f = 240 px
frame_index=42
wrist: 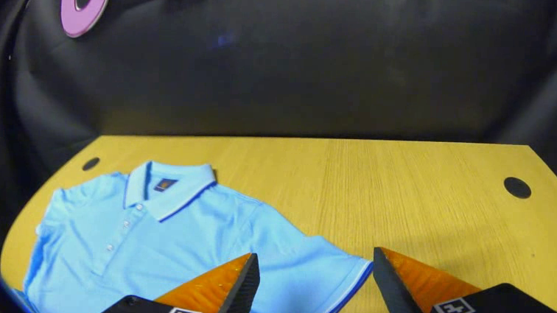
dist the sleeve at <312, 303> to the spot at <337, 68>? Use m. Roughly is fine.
0.35 m
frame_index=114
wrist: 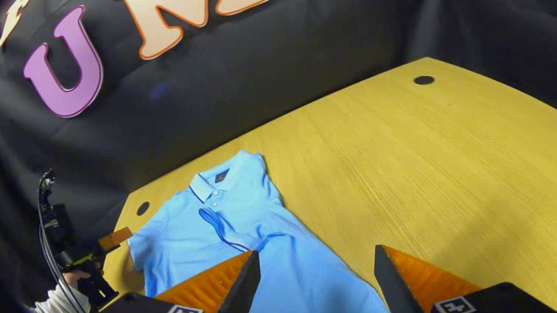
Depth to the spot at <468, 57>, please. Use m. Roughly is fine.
0.51 m
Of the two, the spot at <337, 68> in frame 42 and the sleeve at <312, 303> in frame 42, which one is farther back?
The spot at <337, 68> in frame 42
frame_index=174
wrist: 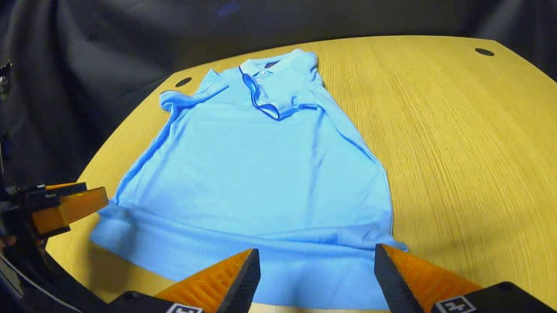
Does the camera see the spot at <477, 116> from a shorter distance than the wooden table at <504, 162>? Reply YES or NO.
NO
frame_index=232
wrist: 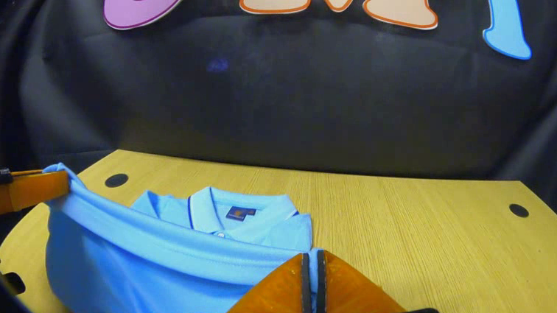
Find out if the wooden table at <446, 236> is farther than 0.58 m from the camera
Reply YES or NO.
NO
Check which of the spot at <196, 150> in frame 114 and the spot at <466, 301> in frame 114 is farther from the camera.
The spot at <196, 150> in frame 114
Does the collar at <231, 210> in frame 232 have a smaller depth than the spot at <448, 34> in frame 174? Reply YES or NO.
YES
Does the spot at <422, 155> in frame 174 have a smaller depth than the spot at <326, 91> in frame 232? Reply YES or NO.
YES
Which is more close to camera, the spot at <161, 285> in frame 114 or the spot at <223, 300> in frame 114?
The spot at <223, 300> in frame 114
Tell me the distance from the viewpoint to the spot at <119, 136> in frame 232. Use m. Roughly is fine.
0.47 m
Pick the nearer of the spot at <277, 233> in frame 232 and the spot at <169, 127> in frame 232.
The spot at <277, 233> in frame 232
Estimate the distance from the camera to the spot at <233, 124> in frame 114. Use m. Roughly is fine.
0.62 m
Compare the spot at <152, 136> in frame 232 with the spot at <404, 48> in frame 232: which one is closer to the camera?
The spot at <404, 48> in frame 232
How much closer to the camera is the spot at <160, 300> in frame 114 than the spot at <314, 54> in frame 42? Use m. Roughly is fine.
0.25 m
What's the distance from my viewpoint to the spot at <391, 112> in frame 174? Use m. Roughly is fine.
0.30 m
